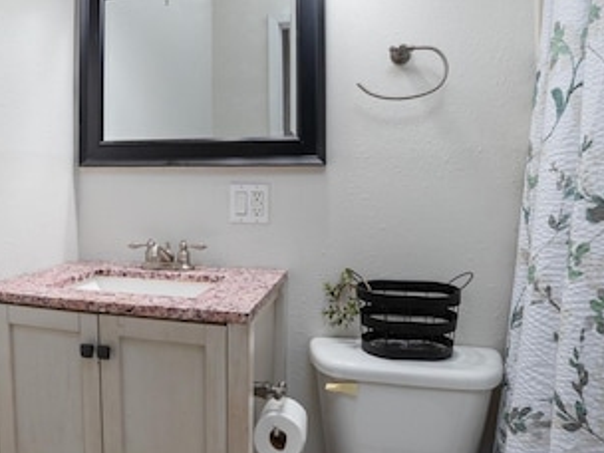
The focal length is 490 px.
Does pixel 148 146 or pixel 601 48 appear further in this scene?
pixel 148 146

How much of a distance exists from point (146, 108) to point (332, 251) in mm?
732

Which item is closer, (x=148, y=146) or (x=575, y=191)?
(x=575, y=191)

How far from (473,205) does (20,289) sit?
1195 millimetres

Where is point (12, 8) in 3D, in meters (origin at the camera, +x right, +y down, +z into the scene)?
(-0.79, -0.59, 1.15)

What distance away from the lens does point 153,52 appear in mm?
1488

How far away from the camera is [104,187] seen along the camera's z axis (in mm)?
1532

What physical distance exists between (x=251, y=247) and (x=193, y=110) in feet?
1.51

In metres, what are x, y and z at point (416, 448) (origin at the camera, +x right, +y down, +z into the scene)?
(0.24, 0.51, 1.31)

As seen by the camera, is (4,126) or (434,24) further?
(434,24)

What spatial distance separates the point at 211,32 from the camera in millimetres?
1454

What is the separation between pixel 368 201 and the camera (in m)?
1.45

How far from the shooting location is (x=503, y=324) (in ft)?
4.81

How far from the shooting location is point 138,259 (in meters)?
1.55

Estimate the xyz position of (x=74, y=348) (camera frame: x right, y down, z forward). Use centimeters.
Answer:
(-53, 28, 110)

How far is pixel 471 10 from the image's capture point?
137cm

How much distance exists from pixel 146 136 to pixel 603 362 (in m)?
1.25

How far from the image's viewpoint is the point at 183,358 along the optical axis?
3.55 feet

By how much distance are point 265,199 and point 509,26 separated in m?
0.80

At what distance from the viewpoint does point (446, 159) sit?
1425 millimetres

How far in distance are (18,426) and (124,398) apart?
0.31 meters
